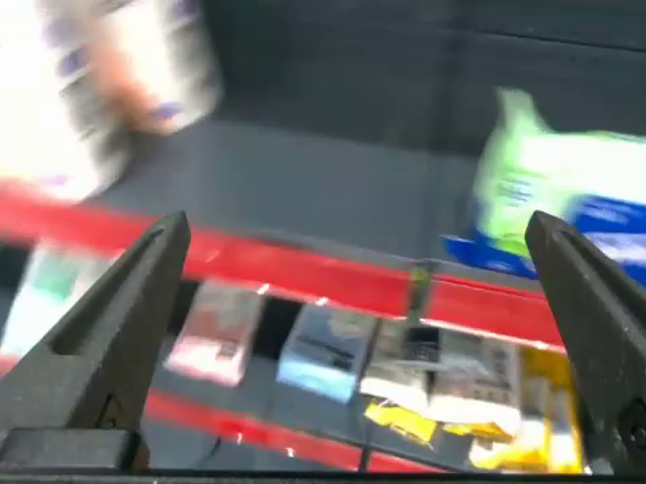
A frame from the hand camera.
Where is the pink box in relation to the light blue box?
The pink box is next to the light blue box, just to its left.
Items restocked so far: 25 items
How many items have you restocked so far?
I have restocked 25 items so far.
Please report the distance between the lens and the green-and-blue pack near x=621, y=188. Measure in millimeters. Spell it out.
two hundred fifty-two millimetres
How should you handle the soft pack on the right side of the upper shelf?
Close your jaws on it gently, because its soft wrapping could crumple or tear if you squeeze hard.
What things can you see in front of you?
I can see dark shelves with red edges, white packs with purple marks, a green and blue pack, several small boxes, some yellow and white packets, and my two gripper jaws.
